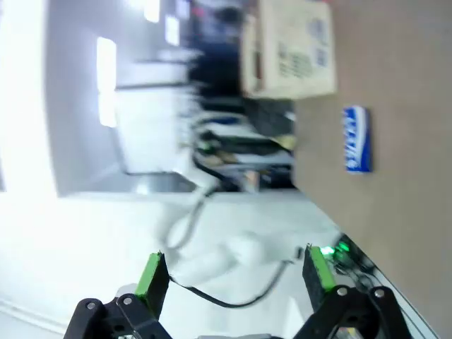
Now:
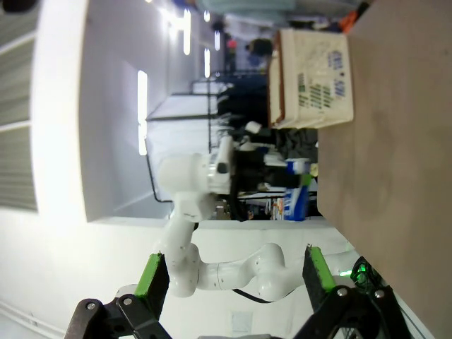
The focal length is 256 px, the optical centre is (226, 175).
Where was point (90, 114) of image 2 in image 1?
[55, 86]
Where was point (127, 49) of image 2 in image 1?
[93, 17]
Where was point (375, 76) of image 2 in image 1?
[360, 48]
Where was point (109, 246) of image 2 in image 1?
[79, 223]
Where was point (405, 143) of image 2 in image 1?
[393, 119]
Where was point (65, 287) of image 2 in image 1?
[39, 269]
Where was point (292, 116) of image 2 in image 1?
[269, 86]
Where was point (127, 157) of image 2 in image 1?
[94, 129]
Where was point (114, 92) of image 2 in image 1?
[80, 63]
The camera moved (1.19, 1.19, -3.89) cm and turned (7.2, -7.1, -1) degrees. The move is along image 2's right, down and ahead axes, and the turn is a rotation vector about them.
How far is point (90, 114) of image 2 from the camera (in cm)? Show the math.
Same point in image 1: (55, 86)
Lens distortion: too large to triangulate
Estimated depth ≈ 188.3 cm
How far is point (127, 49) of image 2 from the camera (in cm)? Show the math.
Same point in image 1: (93, 17)
Lens distortion: too large to triangulate
Estimated depth ≈ 240.3 cm
